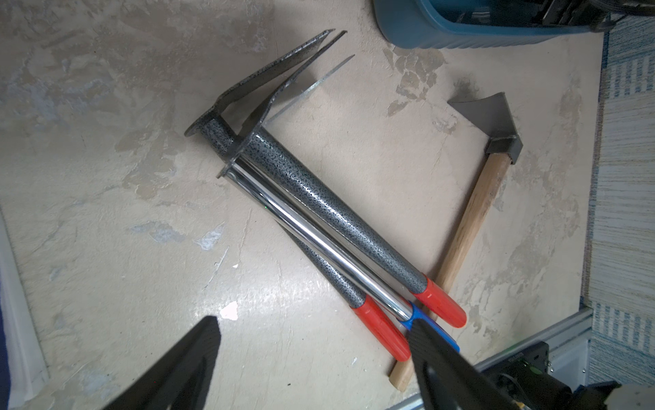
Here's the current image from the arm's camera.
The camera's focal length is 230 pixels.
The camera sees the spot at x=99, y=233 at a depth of 17.6 cm.
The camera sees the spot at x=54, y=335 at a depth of 17.0 cm.
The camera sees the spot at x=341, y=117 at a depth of 24.4 cm.
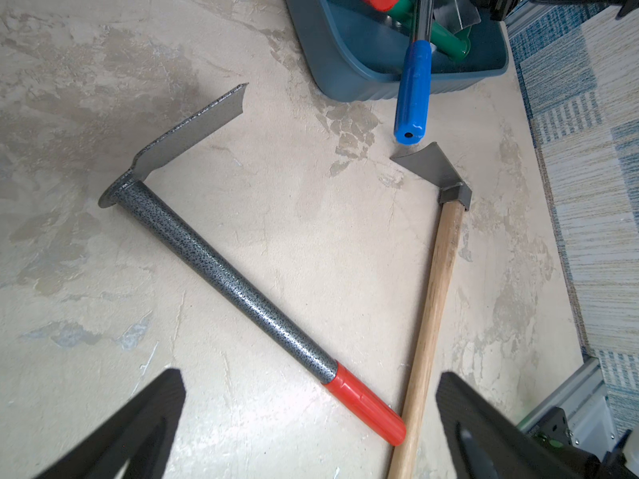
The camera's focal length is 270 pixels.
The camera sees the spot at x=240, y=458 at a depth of 21.9 cm.
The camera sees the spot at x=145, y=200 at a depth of 18.5 cm.
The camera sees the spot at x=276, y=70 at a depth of 28.4 cm.
